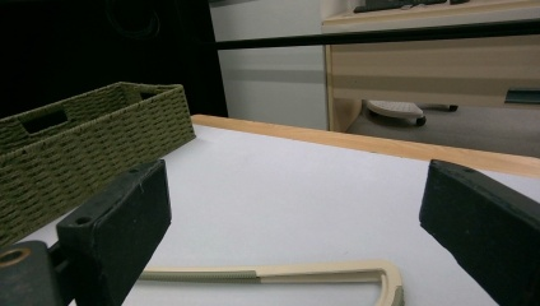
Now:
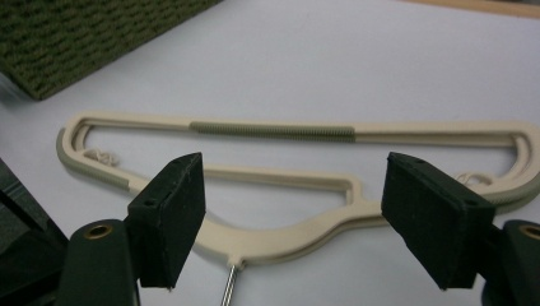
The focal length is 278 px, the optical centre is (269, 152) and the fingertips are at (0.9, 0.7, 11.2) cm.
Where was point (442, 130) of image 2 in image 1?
[327, 269]
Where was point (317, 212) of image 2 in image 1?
out of view
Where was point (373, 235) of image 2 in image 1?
out of view
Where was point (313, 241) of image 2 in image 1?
out of view
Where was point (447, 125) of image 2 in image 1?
[332, 264]
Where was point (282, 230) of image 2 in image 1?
out of view
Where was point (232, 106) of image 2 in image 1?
[167, 250]
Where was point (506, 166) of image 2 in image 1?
[372, 302]
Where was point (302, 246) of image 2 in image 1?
out of view
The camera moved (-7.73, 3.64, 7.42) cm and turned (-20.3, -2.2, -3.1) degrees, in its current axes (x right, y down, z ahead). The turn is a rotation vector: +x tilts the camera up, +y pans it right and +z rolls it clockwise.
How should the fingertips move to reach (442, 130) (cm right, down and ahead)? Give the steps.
Same point in image 1: (327, 269)
Lens distortion: small
Without the rotation = (327, 269) rotated by (20.3, 2.2, 3.1) degrees = (330, 168)
Disparity in x = 330 - 442 = -112 px
Pixels from centre = 330 - 269 = 61 px
Depth = (focal length * move right - pixels from centre * move ahead) / disparity = (278 * (-7.73) - 61 * 7.42) / (-112) = (-2148.94 - 452.62) / (-112) = -2601.56 / (-112) = 23.2 cm
Right of the camera ≈ 14.6 cm
Down from the camera ≈ -1.9 cm
From the fingertips = (right, down, depth) - fingertips = (14.6, -1.9, 23.2) - (0.9, 0.7, 11.2) = (13.7, -2.6, 12.0) cm
Between the fingers? no
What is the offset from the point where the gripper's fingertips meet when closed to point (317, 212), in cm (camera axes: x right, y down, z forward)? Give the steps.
Same point in image 1: out of view, so can't triangulate
Depth ≈ 20.0 cm
Right of the camera = (x - centre x) * depth / focal length = (317 - 269) * 20.0 / 278 = 3.5 cm
Down from the camera = (y - centre y) * depth / focal length = (212 - 152) * 20.0 / 278 = 4.3 cm
From the fingertips = (right, down, depth) - fingertips = (3.5, 4.3, 20.0) - (0.9, 0.7, 11.2) = (2.6, 3.6, 8.8) cm
Between the fingers? no
